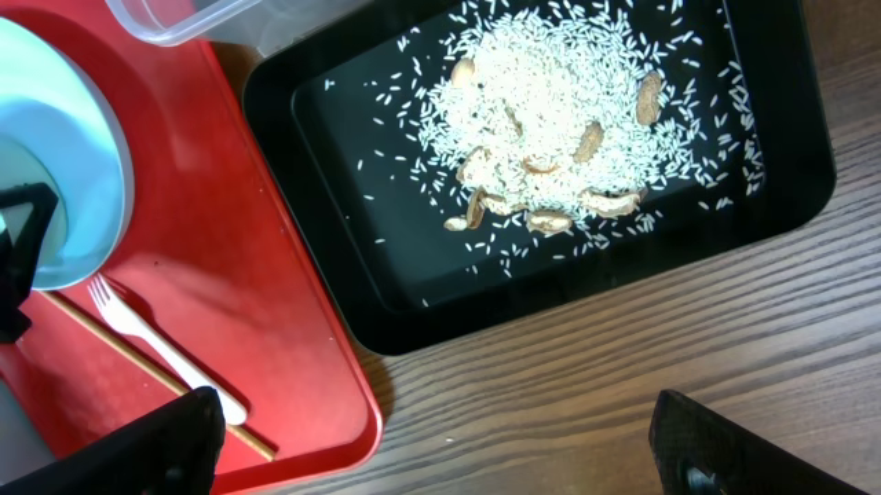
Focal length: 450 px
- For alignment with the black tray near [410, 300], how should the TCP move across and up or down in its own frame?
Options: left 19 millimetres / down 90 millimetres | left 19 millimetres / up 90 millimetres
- left 19 millimetres / down 90 millimetres
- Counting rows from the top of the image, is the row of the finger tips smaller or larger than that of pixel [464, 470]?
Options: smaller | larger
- smaller
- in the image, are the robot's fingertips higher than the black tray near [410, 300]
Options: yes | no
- no
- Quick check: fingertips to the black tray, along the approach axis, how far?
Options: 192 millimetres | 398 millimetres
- 192 millimetres
